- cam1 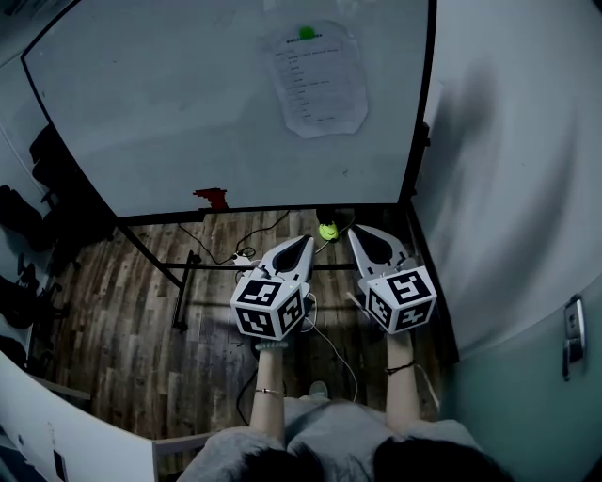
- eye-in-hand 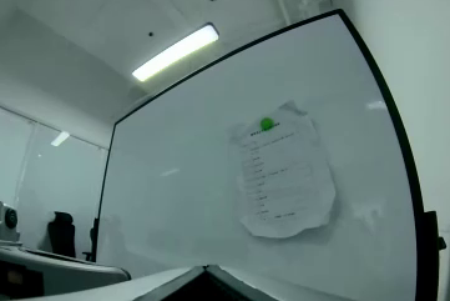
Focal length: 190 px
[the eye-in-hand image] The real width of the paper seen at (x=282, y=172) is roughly 0.21 m.
